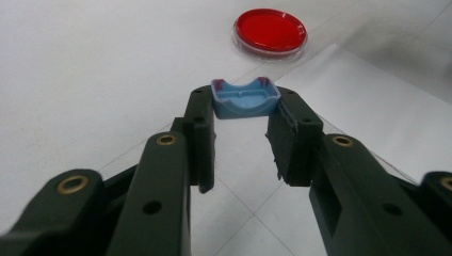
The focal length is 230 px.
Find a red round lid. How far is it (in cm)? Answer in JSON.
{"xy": [269, 29], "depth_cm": 25.1}
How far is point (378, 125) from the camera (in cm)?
19.8
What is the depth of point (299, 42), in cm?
23.8
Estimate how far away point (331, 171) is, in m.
0.07
